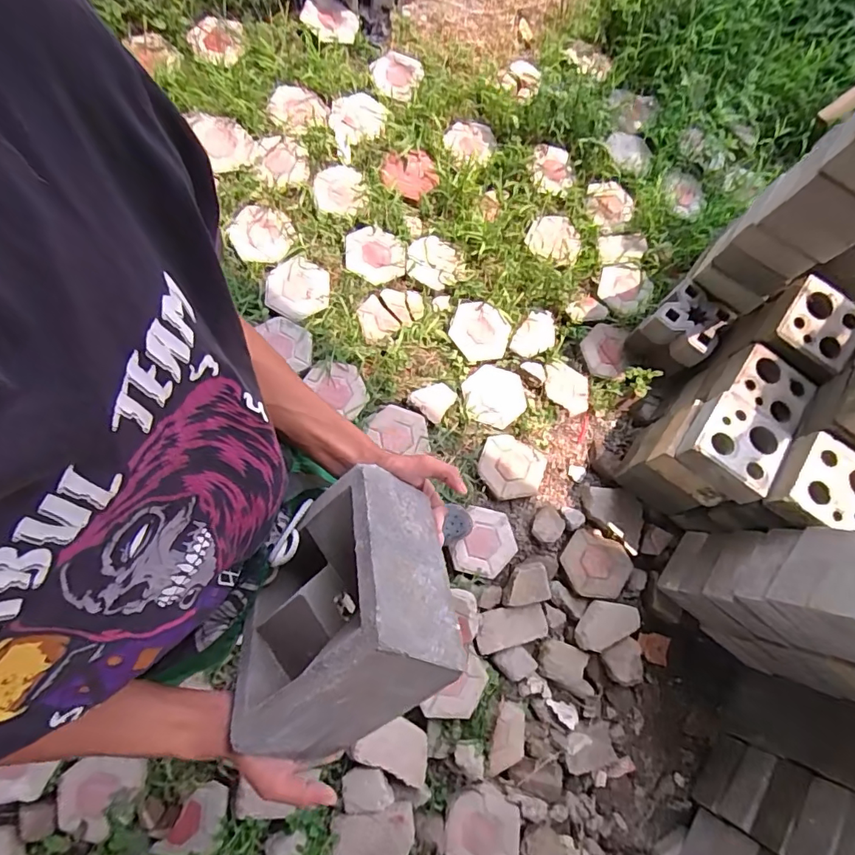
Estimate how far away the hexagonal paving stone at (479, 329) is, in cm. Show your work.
Opposite edges: (447, 332), (510, 331)
Actual span: about 20.8 cm
Span in the image = sqrt((510 - 447)^2 + (332 - 331)^2) = 63 px
Focal length: about 490 px
Distance = focal length * actual span / span in the image = 490 * 20.8 / 63 = 161.8 cm
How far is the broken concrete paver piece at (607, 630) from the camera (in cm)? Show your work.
Opposite edges: (575, 627), (640, 626)
Actual span: about 18.8 cm
Span in the image = sqrt((640 - 575)^2 + (627 - 626)^2) = 65 px
Distance = focal length * actual span / span in the image = 490 * 18.8 / 65 = 141.7 cm
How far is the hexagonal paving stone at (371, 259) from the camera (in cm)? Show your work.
Opposite edges: (344, 256), (406, 256)
Actual span: about 20.5 cm
Span in the image = 406 - 344 = 62 px
Distance = focal length * actual span / span in the image = 490 * 20.5 / 62 = 162.0 cm
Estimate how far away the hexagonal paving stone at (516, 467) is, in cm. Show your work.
Opposite edges: (477, 467), (546, 467)
Actual span: about 21.2 cm
Span in the image = 546 - 477 = 69 px
Distance = focal length * actual span / span in the image = 490 * 21.2 / 69 = 150.6 cm
